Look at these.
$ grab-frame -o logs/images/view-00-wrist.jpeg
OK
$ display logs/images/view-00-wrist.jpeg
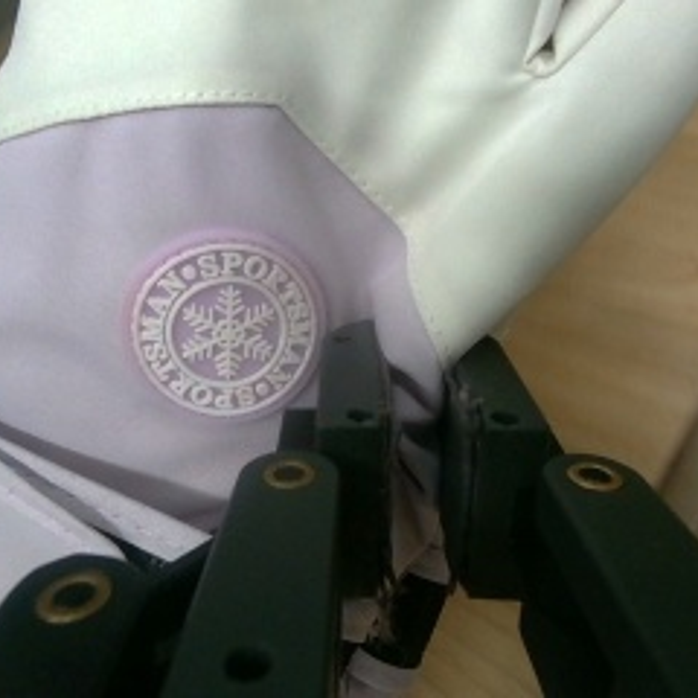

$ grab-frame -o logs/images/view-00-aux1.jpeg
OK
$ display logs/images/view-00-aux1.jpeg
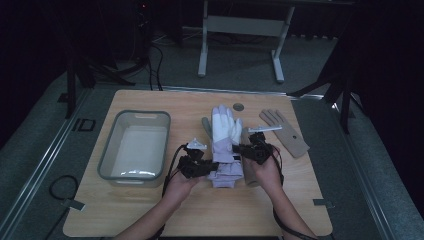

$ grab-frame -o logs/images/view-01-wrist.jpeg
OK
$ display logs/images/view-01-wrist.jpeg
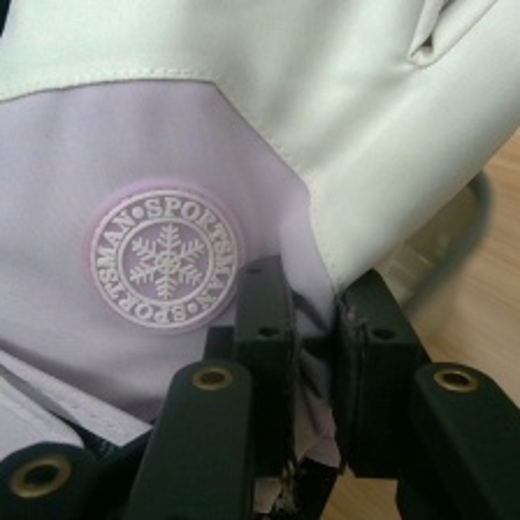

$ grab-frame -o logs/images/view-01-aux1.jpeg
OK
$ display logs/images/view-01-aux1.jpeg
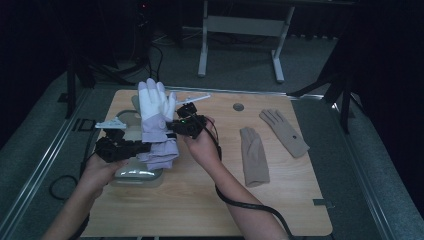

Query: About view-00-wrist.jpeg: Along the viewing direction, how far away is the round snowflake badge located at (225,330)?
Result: 0.085 m
